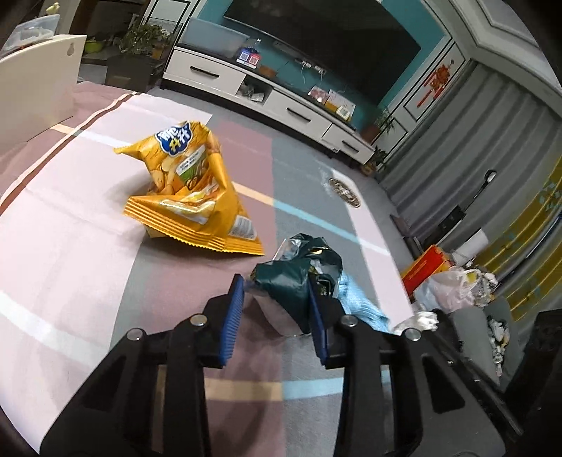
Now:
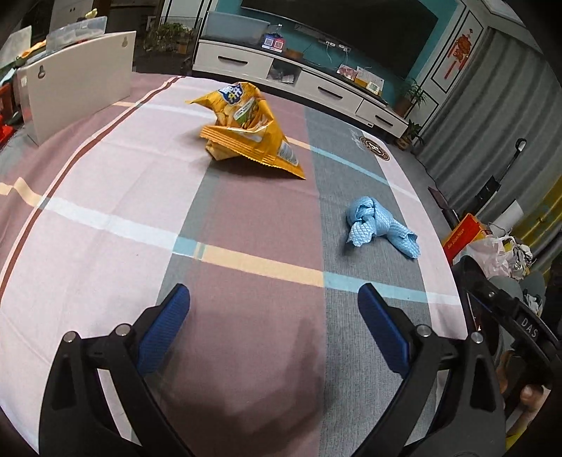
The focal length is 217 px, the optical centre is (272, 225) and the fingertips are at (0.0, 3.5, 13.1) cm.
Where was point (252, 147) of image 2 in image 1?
[194, 229]
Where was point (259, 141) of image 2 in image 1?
[204, 223]
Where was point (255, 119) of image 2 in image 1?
[204, 179]
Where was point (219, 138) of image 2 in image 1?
[149, 217]
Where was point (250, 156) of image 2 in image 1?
[191, 242]
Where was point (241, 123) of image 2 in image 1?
[186, 180]
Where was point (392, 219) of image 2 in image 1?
[364, 299]
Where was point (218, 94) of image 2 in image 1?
[155, 141]
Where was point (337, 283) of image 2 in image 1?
[297, 391]
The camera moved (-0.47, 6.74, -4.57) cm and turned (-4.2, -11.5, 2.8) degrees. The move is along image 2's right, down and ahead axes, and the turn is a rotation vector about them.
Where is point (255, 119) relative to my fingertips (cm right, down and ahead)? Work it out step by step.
In image 1: (204, 179)
Lens distortion: too large to triangulate
Depth ≈ 21.0 cm
Right of the camera ≈ -1.8 cm
Down from the camera ≈ -11.3 cm
Offset = (right, down, depth) − fingertips = (-1.8, -11.3, 21.0) − (0.0, 3.5, 13.1) = (-1.8, -14.8, 7.9) cm
If I closed now, would that point be between the fingertips? no
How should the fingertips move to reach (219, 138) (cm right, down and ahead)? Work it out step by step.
In image 1: (149, 217)
Lens distortion: too large to triangulate
Depth ≈ 17.9 cm
Right of the camera ≈ -4.8 cm
Down from the camera ≈ -7.8 cm
Offset = (right, down, depth) − fingertips = (-4.8, -7.8, 17.9) − (0.0, 3.5, 13.1) = (-4.8, -11.3, 4.8) cm
If I closed now, would that point be between the fingertips? no
